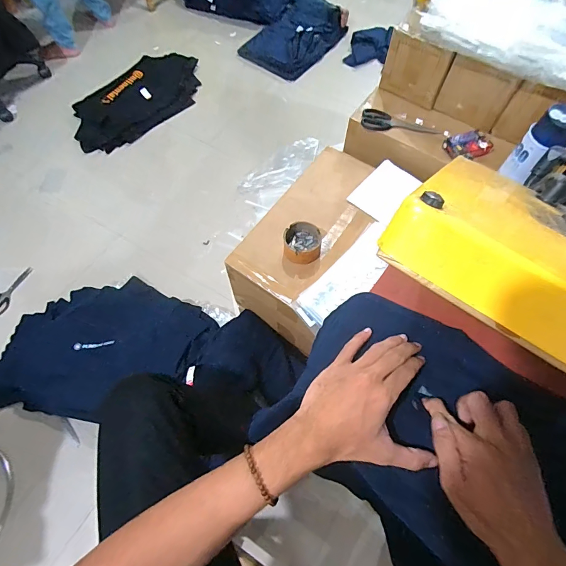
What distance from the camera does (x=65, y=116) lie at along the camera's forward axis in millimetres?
1521

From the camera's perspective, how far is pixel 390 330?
463 millimetres

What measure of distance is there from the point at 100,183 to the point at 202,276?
62.5 cm

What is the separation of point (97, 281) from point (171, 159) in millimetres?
715

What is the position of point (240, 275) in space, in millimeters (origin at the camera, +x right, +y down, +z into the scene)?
(-94, -17, 771)

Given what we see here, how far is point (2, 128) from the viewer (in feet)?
4.950

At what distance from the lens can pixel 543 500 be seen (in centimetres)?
33.1

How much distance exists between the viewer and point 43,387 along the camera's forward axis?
120.3 centimetres

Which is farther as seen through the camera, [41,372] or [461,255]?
[41,372]

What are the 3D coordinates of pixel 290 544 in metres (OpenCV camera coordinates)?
(0.020, 0.734, 0.981)

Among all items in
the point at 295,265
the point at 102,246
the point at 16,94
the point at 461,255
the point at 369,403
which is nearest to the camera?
the point at 461,255

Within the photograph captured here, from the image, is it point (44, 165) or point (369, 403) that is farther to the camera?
point (44, 165)

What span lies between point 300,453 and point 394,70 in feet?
2.814

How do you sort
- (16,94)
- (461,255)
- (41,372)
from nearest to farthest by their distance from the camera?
1. (461,255)
2. (41,372)
3. (16,94)

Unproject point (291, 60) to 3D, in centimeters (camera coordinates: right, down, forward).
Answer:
(4.0, -104.8, 164.8)

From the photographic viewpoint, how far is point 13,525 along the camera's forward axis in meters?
1.025

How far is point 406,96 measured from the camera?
33.72 inches

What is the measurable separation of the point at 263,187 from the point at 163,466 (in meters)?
1.161

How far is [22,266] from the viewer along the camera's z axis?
1.398m

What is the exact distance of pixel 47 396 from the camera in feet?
3.933

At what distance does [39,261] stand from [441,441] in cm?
153.5

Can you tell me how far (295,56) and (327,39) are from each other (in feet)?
0.861

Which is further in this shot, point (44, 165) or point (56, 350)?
point (44, 165)
